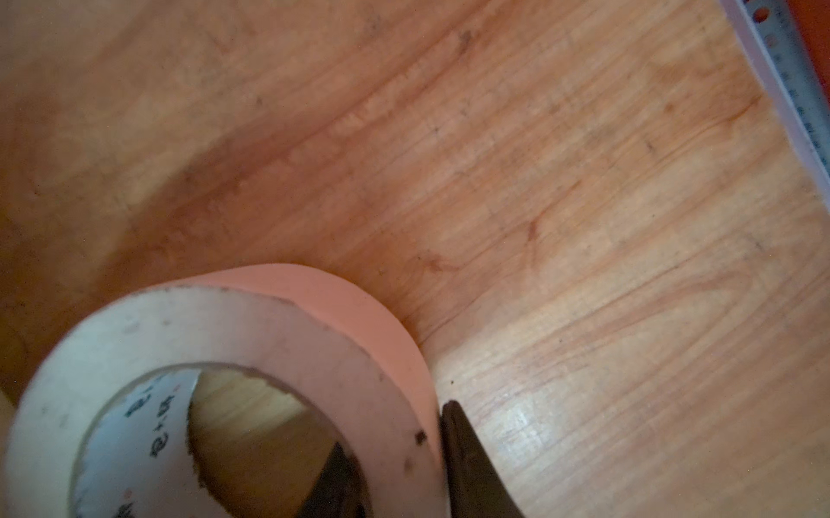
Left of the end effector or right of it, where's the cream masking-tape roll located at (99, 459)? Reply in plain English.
To center on the cream masking-tape roll located at (99, 459), the arm must translate left.
